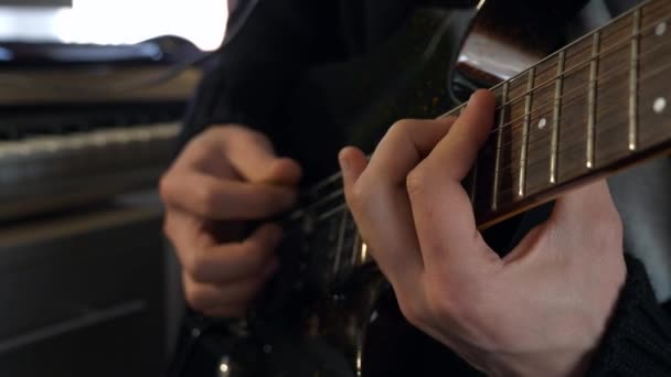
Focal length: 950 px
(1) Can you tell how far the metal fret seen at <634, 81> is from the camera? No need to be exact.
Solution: Approximately 33 cm.
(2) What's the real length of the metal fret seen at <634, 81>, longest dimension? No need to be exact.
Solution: Looks like 5 cm.
